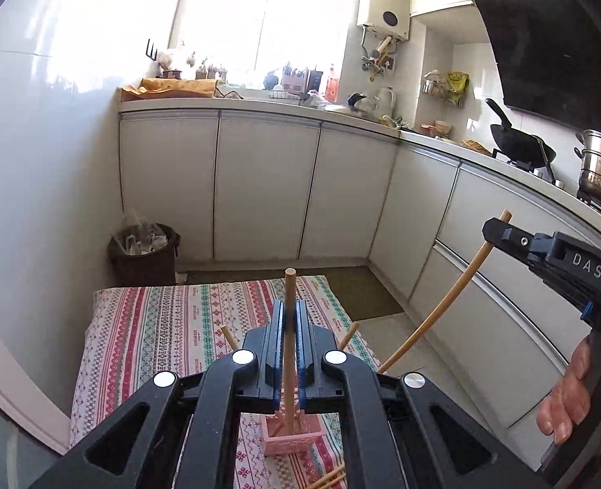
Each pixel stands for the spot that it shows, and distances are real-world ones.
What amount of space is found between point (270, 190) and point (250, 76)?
2.819 ft

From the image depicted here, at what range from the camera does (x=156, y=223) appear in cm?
93.0

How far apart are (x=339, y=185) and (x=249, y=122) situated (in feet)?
1.567

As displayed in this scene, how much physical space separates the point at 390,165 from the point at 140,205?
44.80 inches

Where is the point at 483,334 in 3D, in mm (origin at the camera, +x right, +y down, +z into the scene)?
(630, 305, 657)

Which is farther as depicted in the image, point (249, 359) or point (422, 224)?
point (422, 224)

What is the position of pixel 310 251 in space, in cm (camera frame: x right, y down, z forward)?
(5.1, 3.2, 124.3)

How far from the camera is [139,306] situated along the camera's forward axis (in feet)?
1.564

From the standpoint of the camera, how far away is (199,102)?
74.9 cm

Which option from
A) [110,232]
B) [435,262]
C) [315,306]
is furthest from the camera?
[435,262]

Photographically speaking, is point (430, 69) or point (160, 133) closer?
point (160, 133)

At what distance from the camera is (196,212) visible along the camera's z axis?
97.0cm

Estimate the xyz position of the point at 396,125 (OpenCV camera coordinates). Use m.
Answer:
(0.509, -0.623, 1.157)

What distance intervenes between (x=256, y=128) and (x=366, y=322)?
0.910m

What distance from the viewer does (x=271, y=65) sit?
1.283 metres

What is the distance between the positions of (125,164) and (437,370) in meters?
1.476

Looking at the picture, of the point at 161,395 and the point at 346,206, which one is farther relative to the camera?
the point at 346,206

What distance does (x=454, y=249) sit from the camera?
815mm

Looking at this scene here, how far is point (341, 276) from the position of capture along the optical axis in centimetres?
131.3

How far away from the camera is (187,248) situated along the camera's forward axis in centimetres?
103.2

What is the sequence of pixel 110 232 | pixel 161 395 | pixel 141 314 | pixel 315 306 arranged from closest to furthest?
pixel 161 395, pixel 141 314, pixel 315 306, pixel 110 232

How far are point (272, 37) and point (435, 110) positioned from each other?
1135mm

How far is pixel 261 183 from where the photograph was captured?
993 millimetres
